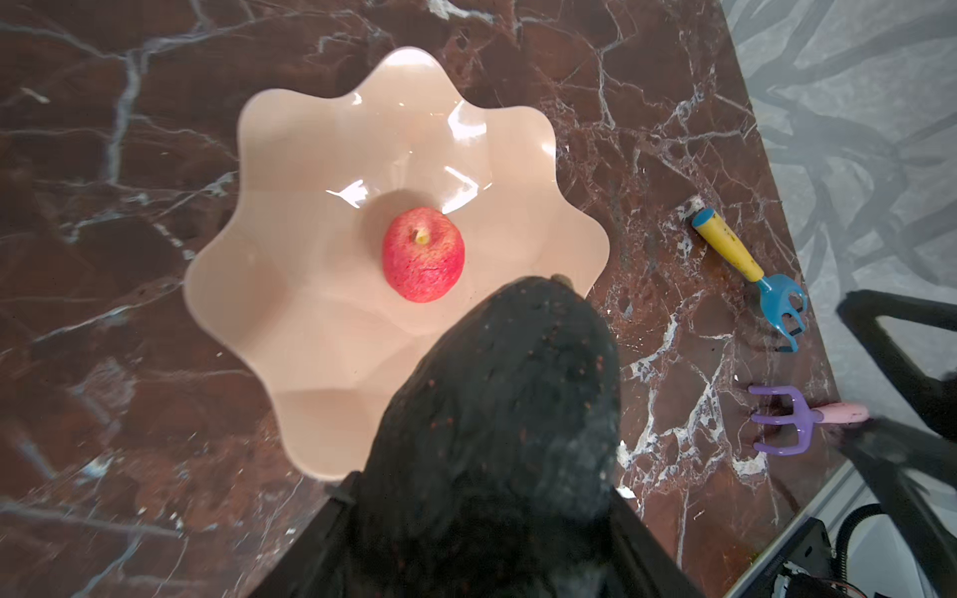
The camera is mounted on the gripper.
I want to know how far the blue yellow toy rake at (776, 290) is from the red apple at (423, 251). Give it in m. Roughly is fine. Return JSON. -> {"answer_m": 0.43}
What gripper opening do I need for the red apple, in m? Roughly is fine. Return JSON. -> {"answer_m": 0.05}
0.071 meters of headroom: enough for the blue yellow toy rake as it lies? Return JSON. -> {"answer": true}
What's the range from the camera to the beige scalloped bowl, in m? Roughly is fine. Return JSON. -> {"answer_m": 0.21}
